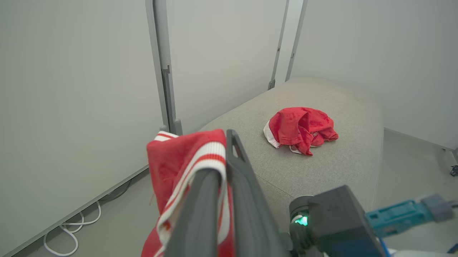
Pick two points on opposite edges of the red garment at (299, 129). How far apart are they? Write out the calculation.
Physical span ~ 22.5 cm
Opposite edges: (267, 122), (338, 138)
Apparent span = sqrt((338 - 267)**2 + (138 - 122)**2) = 73 px
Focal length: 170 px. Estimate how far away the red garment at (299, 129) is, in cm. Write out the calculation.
Depth = focal length * physical span / apparent span = 170 * 22.5 / 73 = 52.4 cm
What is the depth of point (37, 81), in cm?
41.7
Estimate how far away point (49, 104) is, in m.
0.453
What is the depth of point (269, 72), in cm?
152.8
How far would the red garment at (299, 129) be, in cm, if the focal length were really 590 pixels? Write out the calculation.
Depth = focal length * physical span / apparent span = 590 * 22.5 / 73 = 181.8 cm
